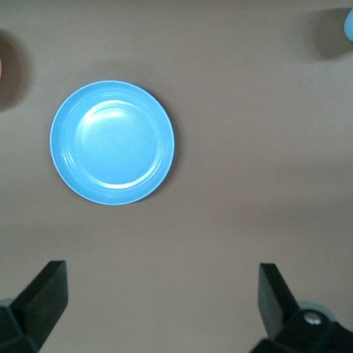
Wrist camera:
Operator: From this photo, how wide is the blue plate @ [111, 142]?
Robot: Roughly 201 mm.
